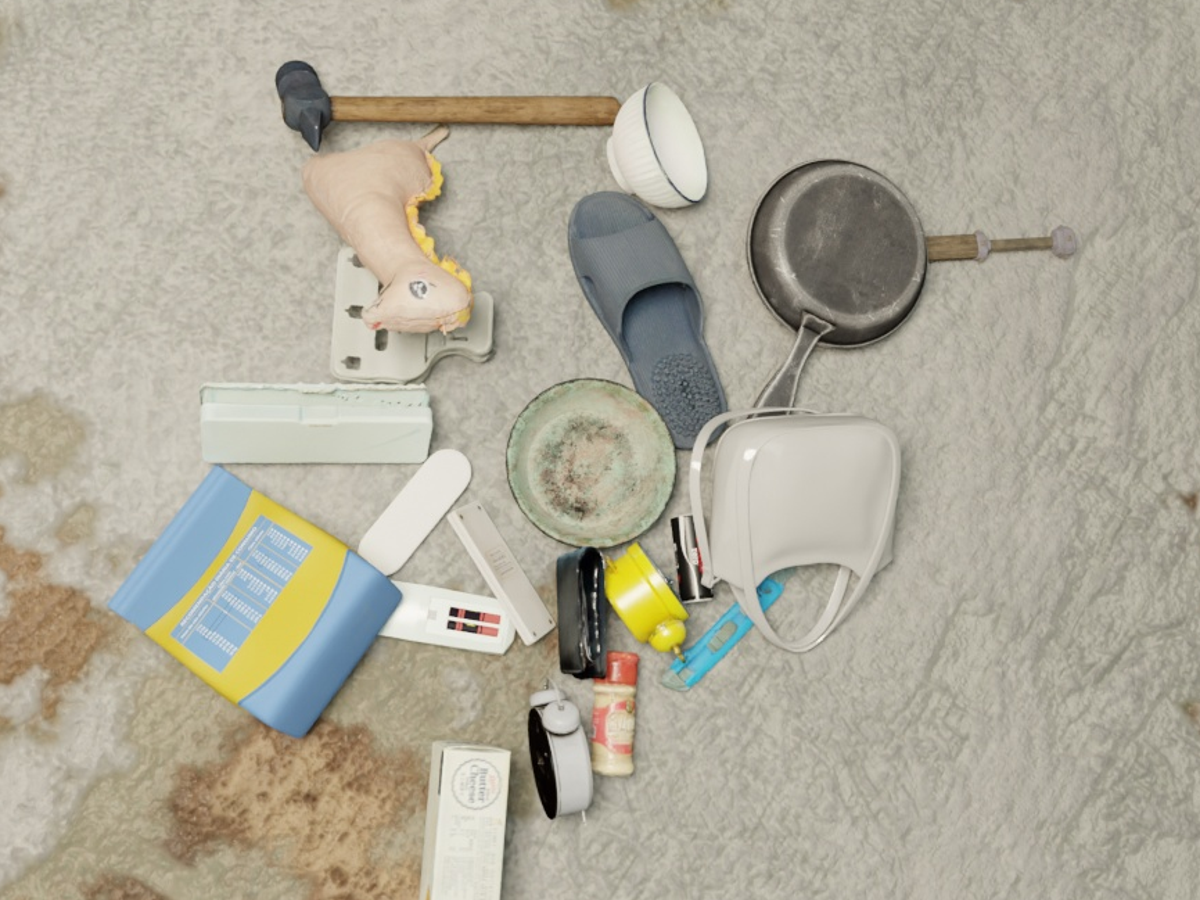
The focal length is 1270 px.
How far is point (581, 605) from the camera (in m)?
1.11
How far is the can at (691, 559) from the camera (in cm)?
117.6
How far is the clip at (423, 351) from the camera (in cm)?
116.1
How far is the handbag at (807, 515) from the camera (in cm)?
116.5
